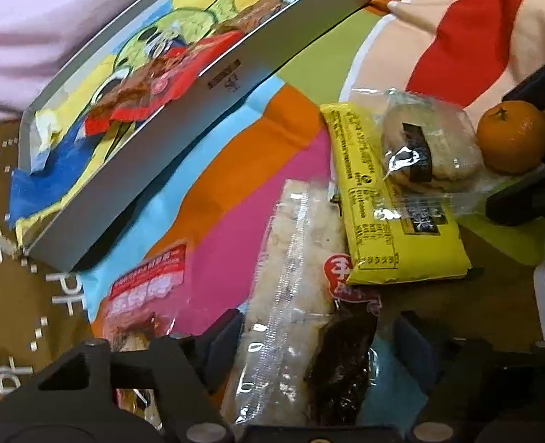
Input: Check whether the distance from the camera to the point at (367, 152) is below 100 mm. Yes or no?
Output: no
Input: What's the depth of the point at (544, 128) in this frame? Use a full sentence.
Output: The range from the camera to the point at (544, 128) is 134 mm.
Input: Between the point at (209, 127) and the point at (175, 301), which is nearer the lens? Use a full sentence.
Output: In this photo, of the point at (175, 301) and the point at (209, 127), the one closer to the camera is the point at (175, 301).
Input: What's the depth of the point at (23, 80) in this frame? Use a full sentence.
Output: The photo places the point at (23, 80) at a depth of 366 mm.
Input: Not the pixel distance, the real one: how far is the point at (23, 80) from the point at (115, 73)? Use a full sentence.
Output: Between the point at (23, 80) and the point at (115, 73), the distance is 135 mm.
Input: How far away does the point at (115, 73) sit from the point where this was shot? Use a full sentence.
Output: The z-distance from the camera to the point at (115, 73) is 356 mm.
